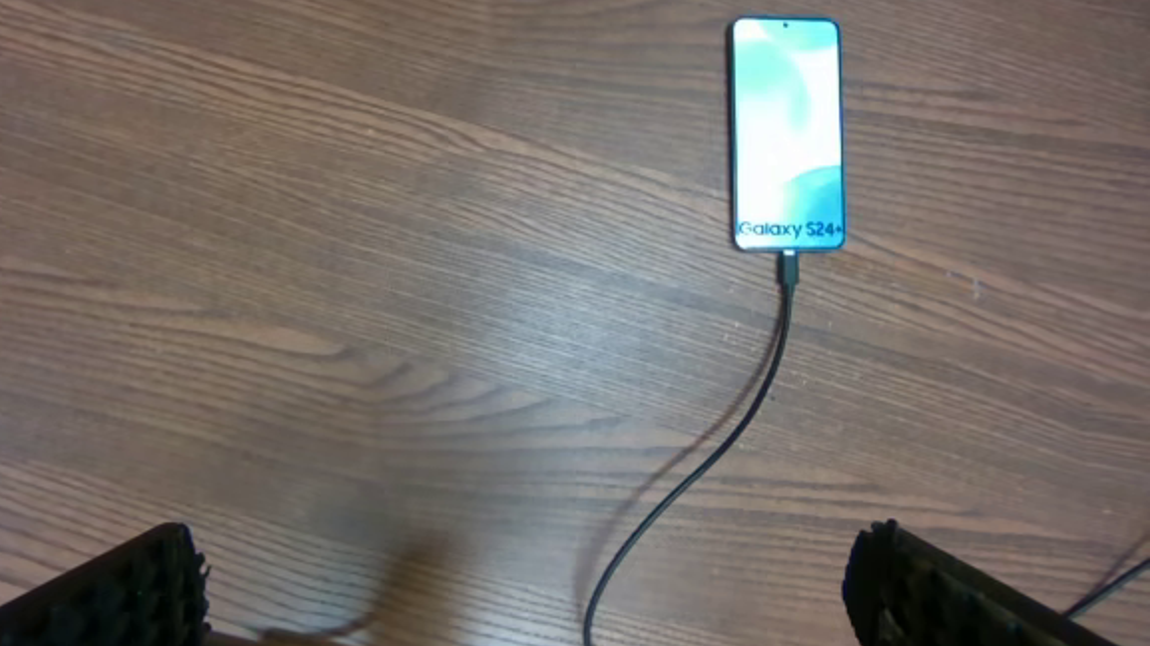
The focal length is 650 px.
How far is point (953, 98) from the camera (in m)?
0.44
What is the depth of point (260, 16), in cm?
41.9
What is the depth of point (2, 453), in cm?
39.9
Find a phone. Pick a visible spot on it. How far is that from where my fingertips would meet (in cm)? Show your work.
Where the fingertips would meet: pixel (507, 563), depth: about 9.5 cm
Phone: pixel (784, 46), depth: about 42.8 cm
Forward = object depth - fingertip depth = 42.8 - 9.5 = 33.3 cm
Right of the fingertips: about 18.1 cm
Down from the fingertips: about -22.5 cm
Straight-line distance = sqrt(forward^2 + right^2 + down^2) = sqrt(33.3^2 + 18.1^2 + (-22.5)^2) = 44.1 cm
